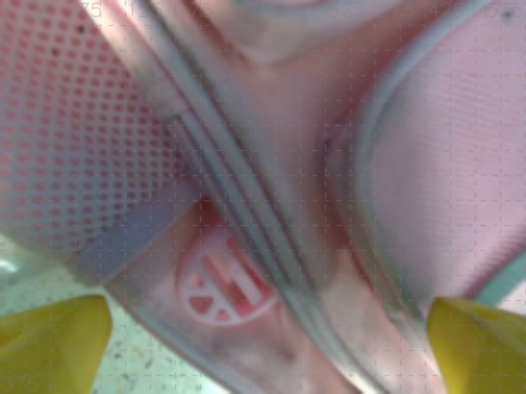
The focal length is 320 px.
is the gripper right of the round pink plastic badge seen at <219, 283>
Yes.
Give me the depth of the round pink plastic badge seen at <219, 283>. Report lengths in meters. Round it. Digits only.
0.10
